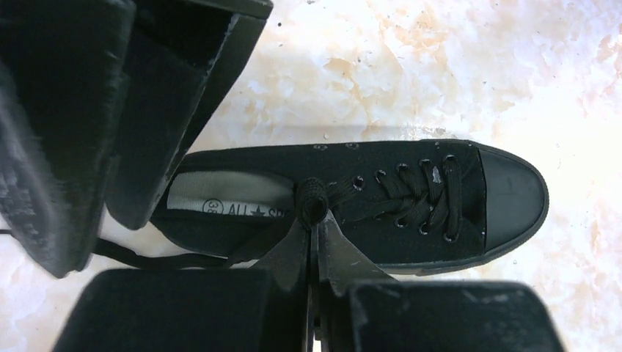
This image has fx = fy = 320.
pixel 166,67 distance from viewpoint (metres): 0.086
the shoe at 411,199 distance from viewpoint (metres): 0.186
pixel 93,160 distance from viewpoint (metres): 0.069
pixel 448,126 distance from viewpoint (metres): 0.249
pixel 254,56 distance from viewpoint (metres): 0.238
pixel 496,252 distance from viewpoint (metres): 0.199
